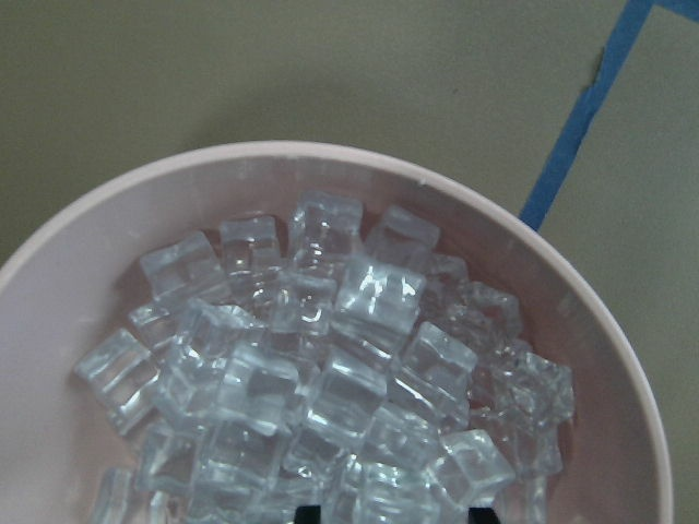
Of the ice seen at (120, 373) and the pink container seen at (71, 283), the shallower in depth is the pink container.
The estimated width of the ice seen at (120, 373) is 2.4 cm.
